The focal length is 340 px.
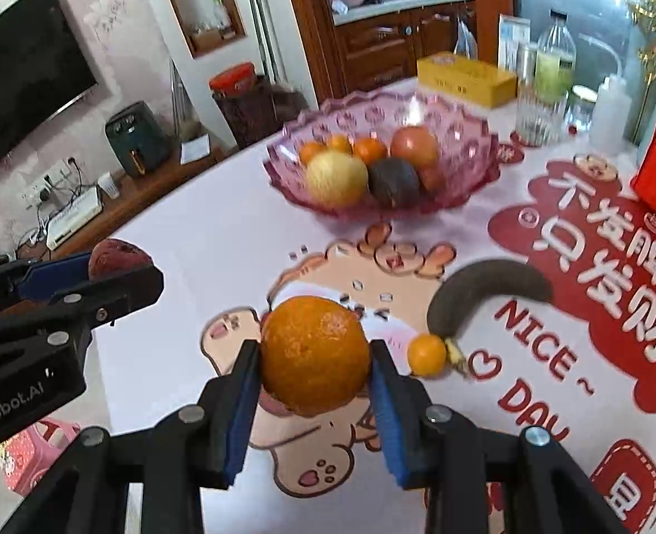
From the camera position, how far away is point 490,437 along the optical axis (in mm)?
70

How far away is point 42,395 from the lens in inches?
2.34

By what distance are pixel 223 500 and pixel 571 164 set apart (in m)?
0.585

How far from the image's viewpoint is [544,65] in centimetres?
41.1

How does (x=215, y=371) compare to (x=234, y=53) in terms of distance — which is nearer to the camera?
(x=215, y=371)

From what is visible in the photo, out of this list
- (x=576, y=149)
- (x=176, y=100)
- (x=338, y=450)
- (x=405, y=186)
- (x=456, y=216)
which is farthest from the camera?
(x=176, y=100)

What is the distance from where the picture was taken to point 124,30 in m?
1.057

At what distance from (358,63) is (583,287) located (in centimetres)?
137.7

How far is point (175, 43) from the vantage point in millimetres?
1186

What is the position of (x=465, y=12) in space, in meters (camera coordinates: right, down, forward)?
(0.789, -1.404, 1.394)

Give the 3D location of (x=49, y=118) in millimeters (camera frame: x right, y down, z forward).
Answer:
(-1248, -669, 1043)

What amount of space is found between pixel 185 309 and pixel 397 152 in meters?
0.305

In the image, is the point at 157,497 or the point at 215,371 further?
the point at 215,371

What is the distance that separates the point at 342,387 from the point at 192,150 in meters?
1.499

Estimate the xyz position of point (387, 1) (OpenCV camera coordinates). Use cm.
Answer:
(28.3, -119.5, 118.3)

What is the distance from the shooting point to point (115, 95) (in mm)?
1229

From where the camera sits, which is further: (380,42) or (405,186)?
(380,42)

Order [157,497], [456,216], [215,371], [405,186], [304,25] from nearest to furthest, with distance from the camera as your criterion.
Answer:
[157,497]
[215,371]
[405,186]
[456,216]
[304,25]

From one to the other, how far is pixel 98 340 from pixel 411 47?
5.627ft

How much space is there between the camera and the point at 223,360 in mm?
311

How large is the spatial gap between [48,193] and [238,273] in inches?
62.05

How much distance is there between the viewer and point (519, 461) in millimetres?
61

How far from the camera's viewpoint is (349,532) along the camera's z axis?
19.9 centimetres
